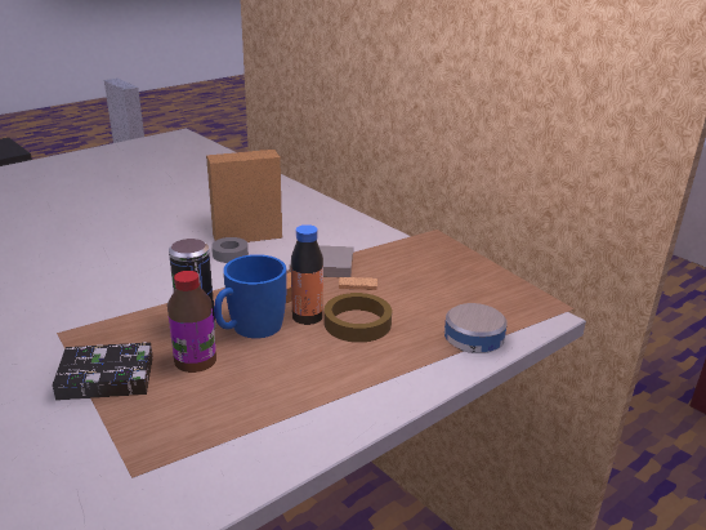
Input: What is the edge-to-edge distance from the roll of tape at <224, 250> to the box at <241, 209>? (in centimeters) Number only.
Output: 0.8
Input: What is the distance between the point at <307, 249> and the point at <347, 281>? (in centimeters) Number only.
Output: 16.5
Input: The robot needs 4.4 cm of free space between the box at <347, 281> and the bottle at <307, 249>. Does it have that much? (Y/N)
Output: Y
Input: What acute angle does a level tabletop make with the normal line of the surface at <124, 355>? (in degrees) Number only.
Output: 90
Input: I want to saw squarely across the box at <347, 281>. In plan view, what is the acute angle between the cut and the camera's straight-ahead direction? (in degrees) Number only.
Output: 2
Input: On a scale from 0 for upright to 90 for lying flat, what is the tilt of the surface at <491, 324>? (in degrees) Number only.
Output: 89
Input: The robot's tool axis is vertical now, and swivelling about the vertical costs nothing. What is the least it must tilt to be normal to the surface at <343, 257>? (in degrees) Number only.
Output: 0
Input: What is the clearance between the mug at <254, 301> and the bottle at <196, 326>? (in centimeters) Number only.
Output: 1.5
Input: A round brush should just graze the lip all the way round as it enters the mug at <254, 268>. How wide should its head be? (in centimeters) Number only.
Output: 7.8
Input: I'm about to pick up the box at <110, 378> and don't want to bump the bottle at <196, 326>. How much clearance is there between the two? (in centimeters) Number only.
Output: 2.9
